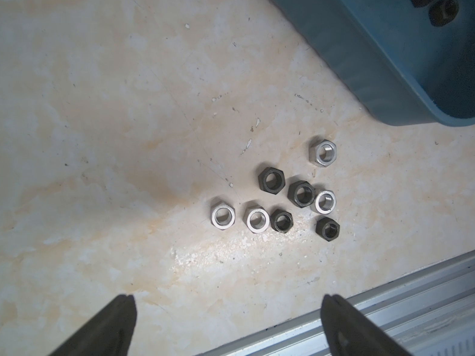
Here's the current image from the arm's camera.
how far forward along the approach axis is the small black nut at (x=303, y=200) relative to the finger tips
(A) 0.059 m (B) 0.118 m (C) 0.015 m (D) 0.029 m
(B)
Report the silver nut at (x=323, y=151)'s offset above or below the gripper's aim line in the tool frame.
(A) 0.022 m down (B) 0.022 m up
(B)
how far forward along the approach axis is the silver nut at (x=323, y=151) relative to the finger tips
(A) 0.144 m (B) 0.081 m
(A)
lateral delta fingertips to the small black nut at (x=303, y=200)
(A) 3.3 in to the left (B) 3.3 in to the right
(B)
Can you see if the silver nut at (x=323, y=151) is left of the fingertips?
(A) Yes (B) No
(B)
